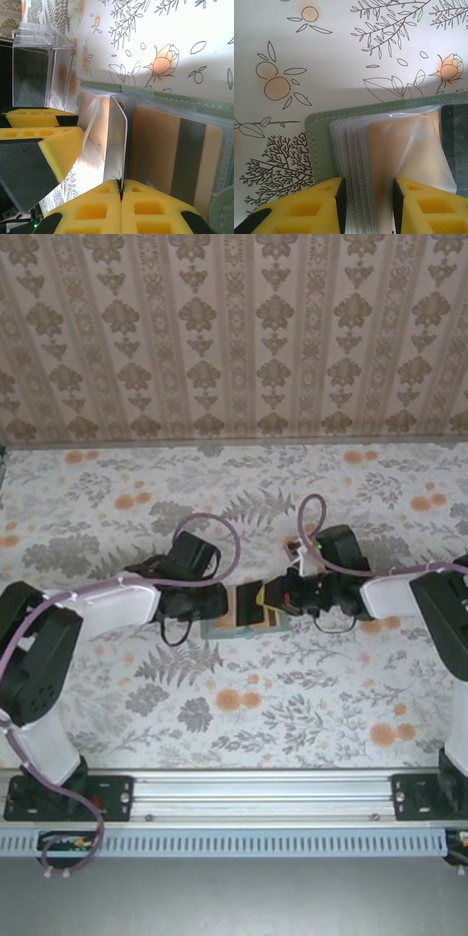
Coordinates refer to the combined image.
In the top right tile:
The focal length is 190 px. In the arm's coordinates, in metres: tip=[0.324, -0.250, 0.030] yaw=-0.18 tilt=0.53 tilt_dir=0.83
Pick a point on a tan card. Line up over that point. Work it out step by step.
Tan card: pixel (398, 146)
Going straight down, the gripper lands at: (369, 186)
Offset right in the image ≈ 0.015 m
Offset up in the image ≈ 0.020 m
Image right, in the arm's axes = (cos(yaw), sin(yaw)) = (cos(-0.18), sin(-0.18)) = (0.984, -0.179)
Image up, in the arm's axes = (-sin(yaw), cos(yaw)) = (0.179, 0.984)
Move = offset right · image right + offset up · image up = 0.015 · (0.984, -0.179) + 0.020 · (0.179, 0.984) = (0.018, 0.017) m
Target = tip + move = (0.324, -0.250) + (0.018, 0.017) = (0.342, -0.233) m
Distance to move = √(0.018² + 0.017²) = 0.025 m
Already lined up (within 0.02 m)? 0.025 ≥ 0.02, so no
